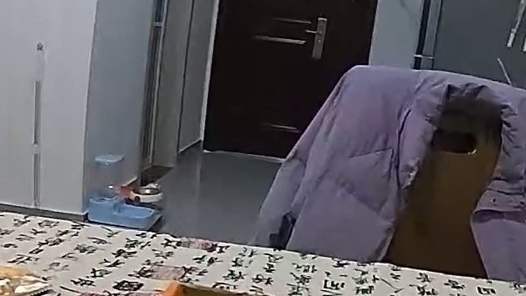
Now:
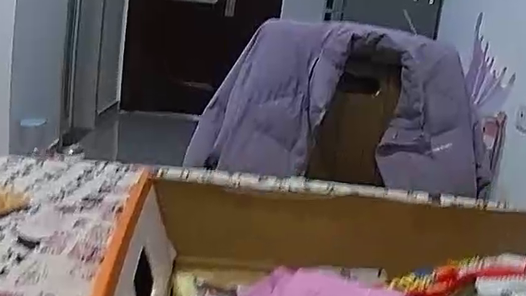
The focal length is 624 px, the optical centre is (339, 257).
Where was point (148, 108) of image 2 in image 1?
[232, 149]
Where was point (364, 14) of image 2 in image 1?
[456, 61]
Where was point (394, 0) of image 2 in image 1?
[487, 45]
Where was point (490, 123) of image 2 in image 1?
out of view
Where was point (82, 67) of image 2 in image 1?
[164, 105]
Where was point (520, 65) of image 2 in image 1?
out of view
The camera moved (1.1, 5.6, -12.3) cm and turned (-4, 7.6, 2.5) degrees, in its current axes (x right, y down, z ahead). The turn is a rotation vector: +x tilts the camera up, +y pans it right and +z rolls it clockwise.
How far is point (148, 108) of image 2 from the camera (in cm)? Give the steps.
Match in image 1: (232, 149)
Lens distortion: too large to triangulate
Depth ≈ 462.8 cm
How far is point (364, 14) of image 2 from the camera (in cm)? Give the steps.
Match in image 1: (456, 61)
Lens distortion: too large to triangulate
Depth ≈ 298.7 cm
